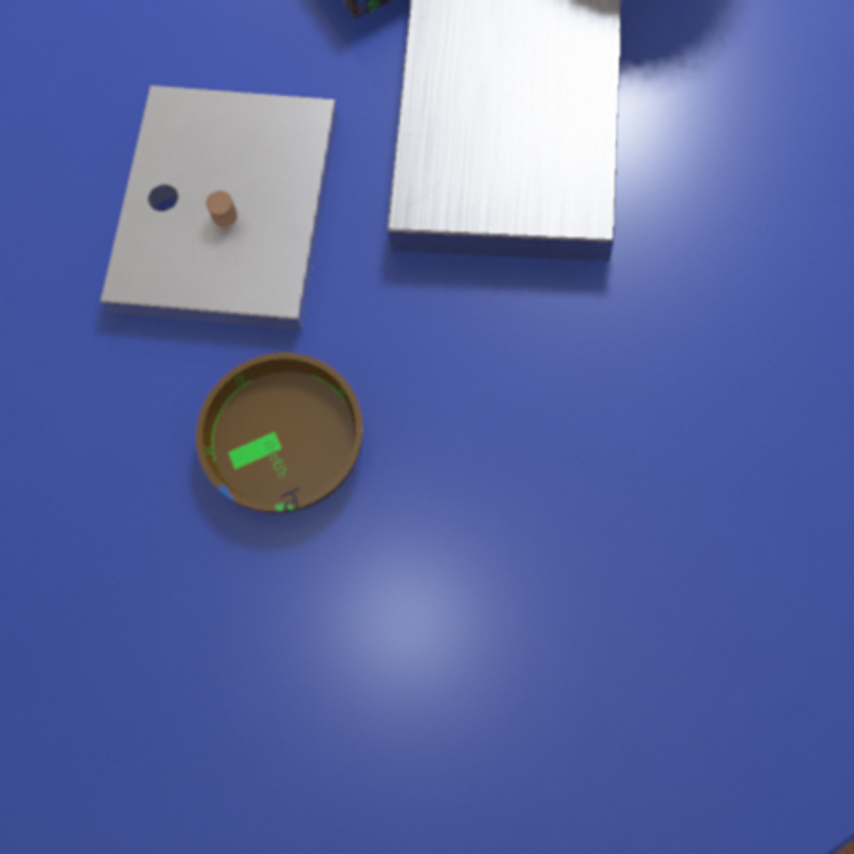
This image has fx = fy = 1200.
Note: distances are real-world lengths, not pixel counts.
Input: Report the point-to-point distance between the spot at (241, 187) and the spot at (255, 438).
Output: 9.9 centimeters
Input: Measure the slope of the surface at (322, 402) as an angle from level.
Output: 0 deg
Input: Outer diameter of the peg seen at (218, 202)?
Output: 1.0 centimeters
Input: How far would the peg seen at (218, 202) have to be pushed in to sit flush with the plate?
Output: 1.0 centimeters
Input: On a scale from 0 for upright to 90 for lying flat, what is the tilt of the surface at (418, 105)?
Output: 90 deg
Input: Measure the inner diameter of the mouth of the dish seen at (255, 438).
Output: 5.4 centimeters
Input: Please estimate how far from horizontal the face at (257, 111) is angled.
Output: 0 deg
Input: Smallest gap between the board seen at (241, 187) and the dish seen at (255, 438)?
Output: 1.4 centimeters
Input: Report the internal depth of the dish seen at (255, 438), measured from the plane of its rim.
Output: 0.9 centimeters
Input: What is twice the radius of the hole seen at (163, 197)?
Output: 1.2 centimeters
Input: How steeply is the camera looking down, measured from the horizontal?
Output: 70 deg
